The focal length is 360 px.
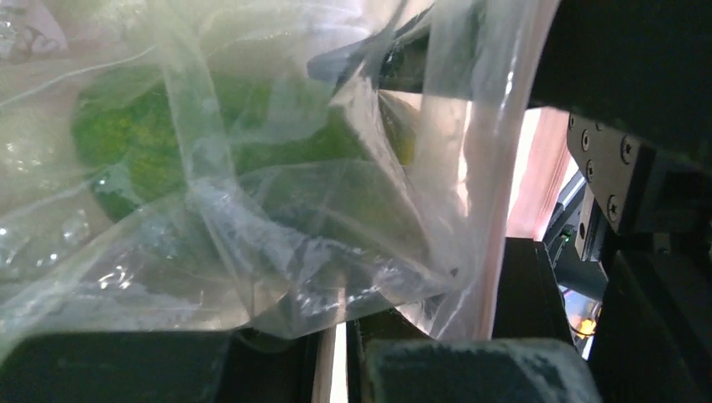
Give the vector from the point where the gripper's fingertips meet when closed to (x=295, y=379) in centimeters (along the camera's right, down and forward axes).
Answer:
(-0.2, 0.1, -9.6)

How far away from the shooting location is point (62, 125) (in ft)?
0.298

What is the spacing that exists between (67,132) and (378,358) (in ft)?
0.333

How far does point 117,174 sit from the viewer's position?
0.092 metres

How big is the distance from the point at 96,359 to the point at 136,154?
74 millimetres

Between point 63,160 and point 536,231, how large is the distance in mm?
355

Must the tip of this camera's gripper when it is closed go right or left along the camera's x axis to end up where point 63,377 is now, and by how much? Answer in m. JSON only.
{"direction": "left", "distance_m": 0.018}

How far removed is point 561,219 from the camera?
0.399m

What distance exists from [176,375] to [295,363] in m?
0.024

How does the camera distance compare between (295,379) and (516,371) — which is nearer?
(516,371)

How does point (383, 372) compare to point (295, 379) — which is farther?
point (295, 379)

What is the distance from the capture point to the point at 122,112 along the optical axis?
0.092 meters

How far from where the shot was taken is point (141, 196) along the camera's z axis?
0.092m

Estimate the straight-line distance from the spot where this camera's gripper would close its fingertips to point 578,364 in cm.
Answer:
12.0

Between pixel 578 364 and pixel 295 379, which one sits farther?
pixel 295 379

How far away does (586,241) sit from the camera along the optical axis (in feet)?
0.408

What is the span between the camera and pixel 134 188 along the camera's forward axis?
9.2 cm

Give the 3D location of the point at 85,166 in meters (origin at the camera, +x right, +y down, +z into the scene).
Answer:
(-0.071, -0.009, 0.092)

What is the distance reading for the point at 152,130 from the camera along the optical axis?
3.63 inches

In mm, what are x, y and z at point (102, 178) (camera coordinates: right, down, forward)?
(-66, -6, 92)

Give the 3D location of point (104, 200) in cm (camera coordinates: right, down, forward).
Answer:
(-6.6, -0.1, 9.2)

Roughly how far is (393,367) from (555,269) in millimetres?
420

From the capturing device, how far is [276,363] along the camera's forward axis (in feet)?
0.138
